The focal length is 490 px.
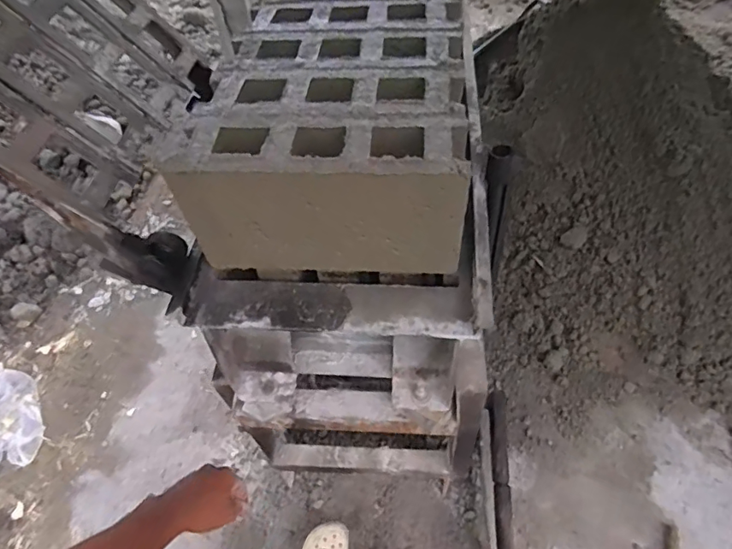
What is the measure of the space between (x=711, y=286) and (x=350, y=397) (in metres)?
1.205

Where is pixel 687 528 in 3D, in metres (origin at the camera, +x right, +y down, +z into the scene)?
(0.810, 0.642, 1.238)

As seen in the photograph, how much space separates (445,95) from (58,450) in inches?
60.02

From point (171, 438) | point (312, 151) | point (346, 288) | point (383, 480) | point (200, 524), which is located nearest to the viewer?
point (200, 524)

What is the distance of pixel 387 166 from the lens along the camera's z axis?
0.621 metres

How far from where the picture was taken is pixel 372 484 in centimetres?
133.3

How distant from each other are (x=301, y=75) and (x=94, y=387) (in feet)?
4.420

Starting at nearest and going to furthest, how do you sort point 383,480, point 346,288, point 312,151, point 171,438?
1. point 312,151
2. point 346,288
3. point 383,480
4. point 171,438

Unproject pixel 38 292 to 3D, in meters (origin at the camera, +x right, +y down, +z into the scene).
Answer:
(-1.264, 0.068, 1.896)

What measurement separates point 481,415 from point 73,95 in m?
1.176

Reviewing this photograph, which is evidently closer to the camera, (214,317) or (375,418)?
(214,317)

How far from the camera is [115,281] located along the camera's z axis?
6.251ft

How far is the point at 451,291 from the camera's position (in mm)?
778

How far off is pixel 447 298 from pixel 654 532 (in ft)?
3.194

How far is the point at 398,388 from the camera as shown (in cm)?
91.0

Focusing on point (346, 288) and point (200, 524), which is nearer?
point (200, 524)

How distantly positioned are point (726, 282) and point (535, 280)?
537mm

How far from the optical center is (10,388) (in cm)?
162.3

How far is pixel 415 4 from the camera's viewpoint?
902 millimetres

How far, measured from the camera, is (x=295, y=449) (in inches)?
47.58

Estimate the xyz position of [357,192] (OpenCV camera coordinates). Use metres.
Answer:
(-0.012, -0.107, 0.645)

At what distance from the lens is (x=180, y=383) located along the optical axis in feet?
5.208

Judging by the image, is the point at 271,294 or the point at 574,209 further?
the point at 574,209
